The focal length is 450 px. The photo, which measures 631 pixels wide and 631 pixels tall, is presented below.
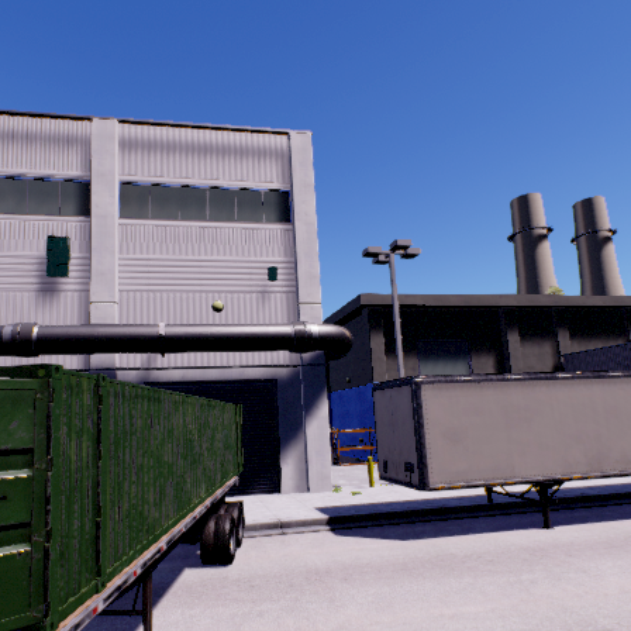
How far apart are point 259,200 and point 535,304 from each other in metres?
22.9

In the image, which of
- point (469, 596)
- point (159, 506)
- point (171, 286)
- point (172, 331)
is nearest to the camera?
point (159, 506)

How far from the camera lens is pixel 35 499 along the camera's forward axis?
3221 millimetres

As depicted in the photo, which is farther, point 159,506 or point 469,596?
point 469,596

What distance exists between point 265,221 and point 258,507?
11329 mm

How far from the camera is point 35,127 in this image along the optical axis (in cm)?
1714

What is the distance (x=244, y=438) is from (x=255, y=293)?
579 centimetres

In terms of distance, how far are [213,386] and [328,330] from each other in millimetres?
4975

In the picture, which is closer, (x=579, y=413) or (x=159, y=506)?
(x=159, y=506)

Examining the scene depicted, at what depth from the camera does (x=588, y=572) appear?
8.77 metres

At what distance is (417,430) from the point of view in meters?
11.5

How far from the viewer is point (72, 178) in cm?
1709

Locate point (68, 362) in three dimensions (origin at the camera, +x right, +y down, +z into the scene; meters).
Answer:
(-9.11, 1.72, 15.46)

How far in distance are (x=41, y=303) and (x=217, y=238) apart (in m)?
7.12

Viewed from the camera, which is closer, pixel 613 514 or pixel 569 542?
pixel 569 542

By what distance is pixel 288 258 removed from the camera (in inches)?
744

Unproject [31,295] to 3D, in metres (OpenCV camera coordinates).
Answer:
(-10.53, -0.77, 15.64)

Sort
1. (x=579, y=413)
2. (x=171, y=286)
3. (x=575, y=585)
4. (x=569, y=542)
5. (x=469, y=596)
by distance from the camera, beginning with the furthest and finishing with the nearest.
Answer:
(x=171, y=286)
(x=579, y=413)
(x=569, y=542)
(x=575, y=585)
(x=469, y=596)

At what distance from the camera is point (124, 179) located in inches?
696

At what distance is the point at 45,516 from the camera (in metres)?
3.22

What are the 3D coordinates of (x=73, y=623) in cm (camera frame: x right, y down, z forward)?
(-202, 257, 332)

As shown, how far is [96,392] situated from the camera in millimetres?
4375

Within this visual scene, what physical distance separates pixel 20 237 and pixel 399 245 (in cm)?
1478
